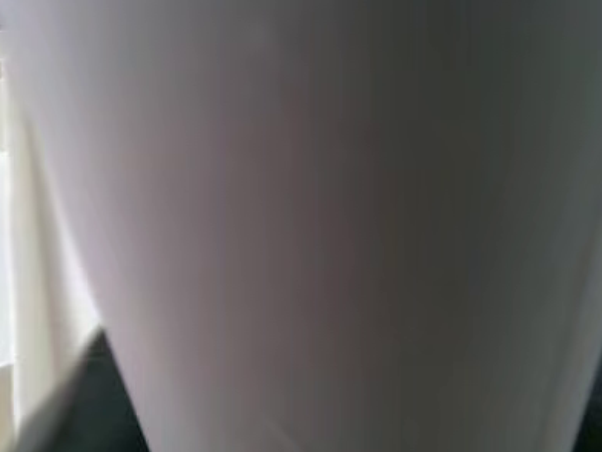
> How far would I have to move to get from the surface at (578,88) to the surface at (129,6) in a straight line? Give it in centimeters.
It's about 3.5cm.
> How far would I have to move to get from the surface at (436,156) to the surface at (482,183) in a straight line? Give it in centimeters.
It's about 0.5cm.
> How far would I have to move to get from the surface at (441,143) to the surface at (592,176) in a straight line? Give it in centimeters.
It's about 2.0cm.
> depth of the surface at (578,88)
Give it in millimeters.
Depth: 50mm.
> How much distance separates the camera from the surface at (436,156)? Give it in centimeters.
Close to 4.7cm.
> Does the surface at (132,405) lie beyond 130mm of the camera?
no
